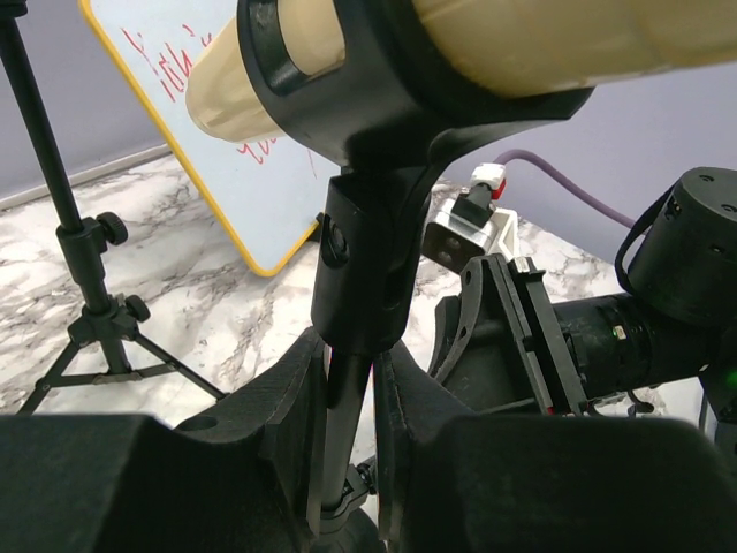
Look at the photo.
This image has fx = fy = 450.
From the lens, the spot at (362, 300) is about 4.0 inches away.
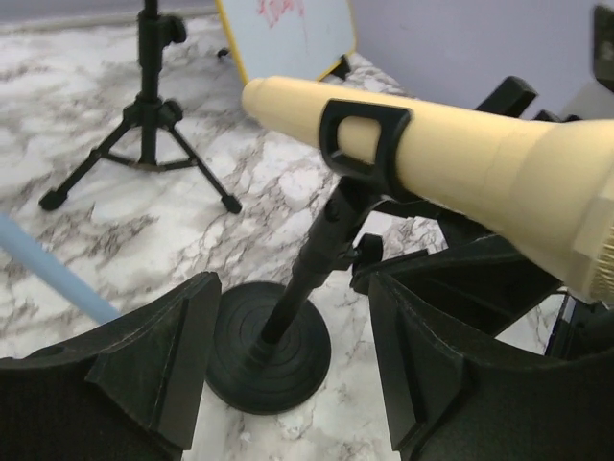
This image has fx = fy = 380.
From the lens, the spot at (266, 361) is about 11.6 inches away.
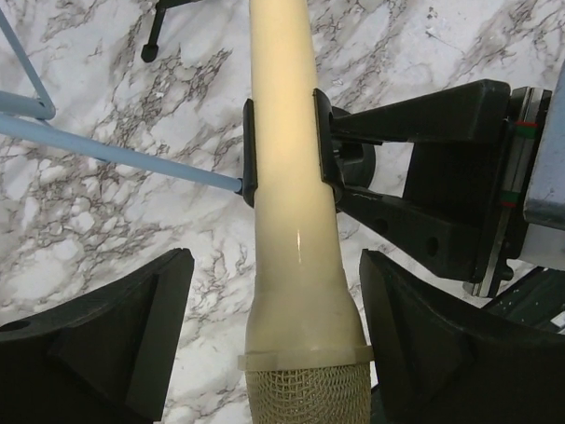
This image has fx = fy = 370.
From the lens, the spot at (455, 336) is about 2.6 inches away.
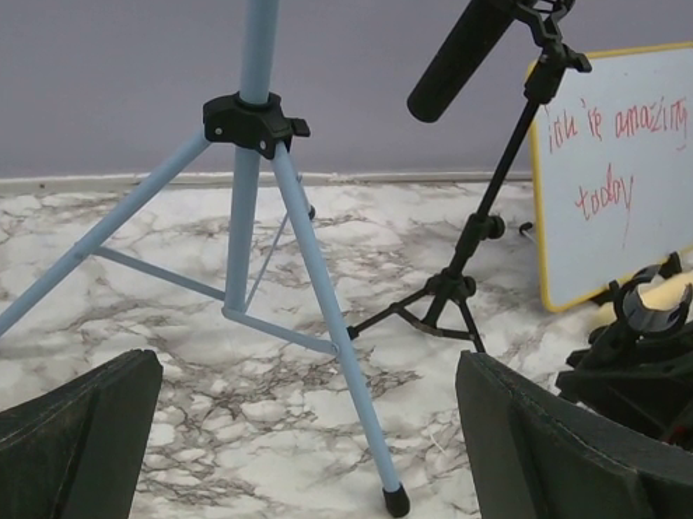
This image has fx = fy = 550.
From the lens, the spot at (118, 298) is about 21.5 inches away.
